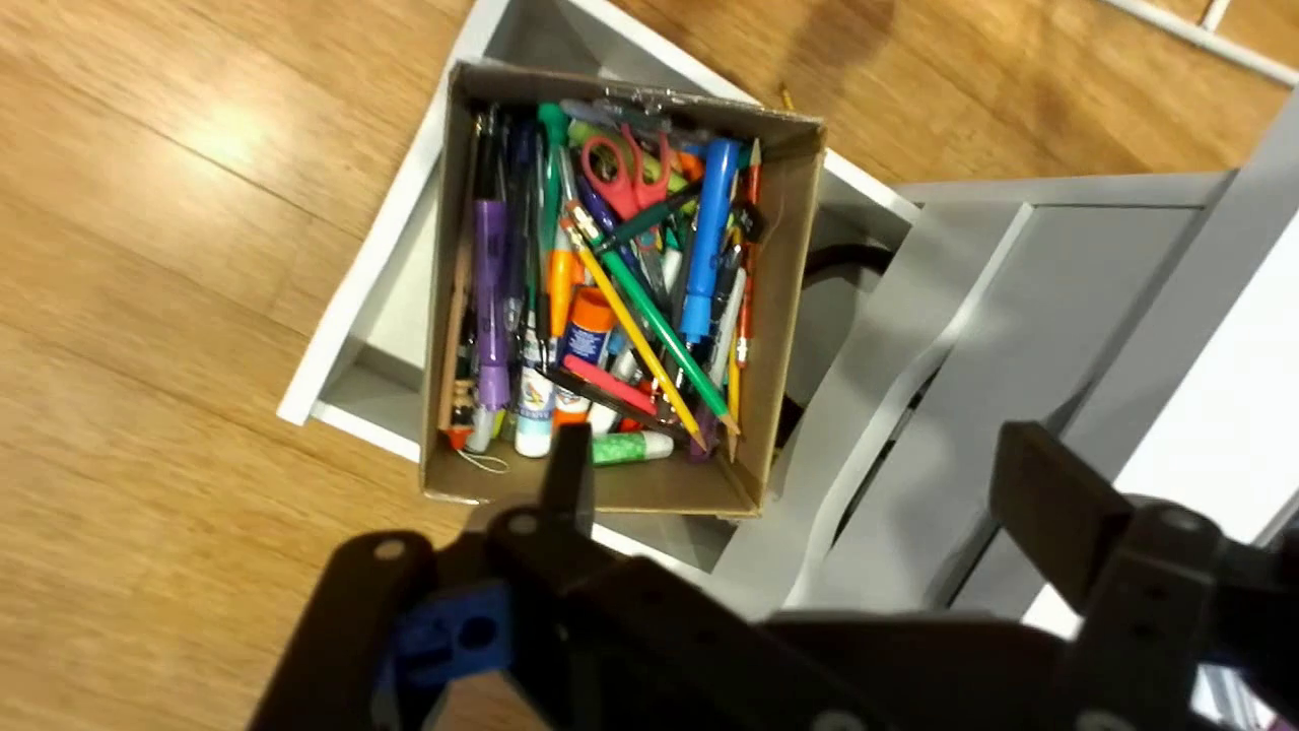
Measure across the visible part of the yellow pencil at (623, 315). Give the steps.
Real size ≈ 17.8 cm
Edges: (563, 219), (706, 449)
Size in the image = √((706 - 563)² + (449 - 219)²) = 271 px
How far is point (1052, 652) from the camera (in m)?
0.090
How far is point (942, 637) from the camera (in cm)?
9.3
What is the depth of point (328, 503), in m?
0.963
